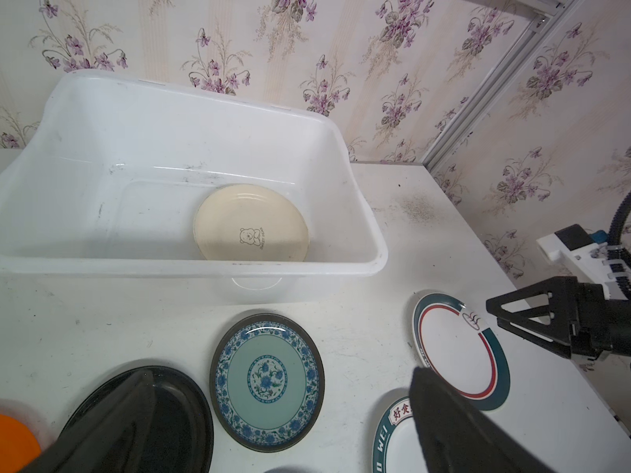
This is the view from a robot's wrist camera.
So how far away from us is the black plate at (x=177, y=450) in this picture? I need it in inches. 11.2 in
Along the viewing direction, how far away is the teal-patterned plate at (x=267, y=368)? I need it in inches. 14.1 in
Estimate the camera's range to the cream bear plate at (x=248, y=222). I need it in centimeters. 46.5 cm
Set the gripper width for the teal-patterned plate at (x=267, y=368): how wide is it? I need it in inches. 5.8 in
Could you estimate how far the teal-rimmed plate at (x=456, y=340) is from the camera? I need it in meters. 0.472 m
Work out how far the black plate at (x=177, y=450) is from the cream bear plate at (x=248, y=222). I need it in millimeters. 302 mm
